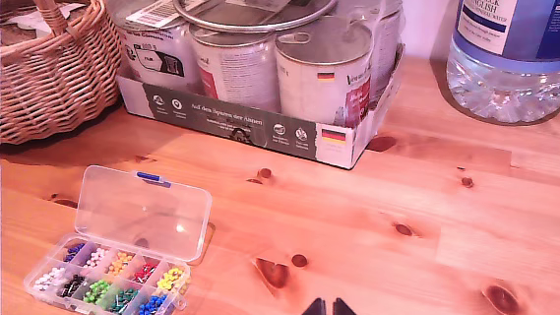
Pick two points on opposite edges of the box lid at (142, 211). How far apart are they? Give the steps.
Real size ~ 11.9 cm
Edges: (79, 196), (206, 226)
Apparent size = sqrt((206 - 79)**2 + (226 - 196)**2) = 130 px
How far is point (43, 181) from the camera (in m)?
0.483
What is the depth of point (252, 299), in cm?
37.6
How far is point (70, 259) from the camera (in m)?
0.397
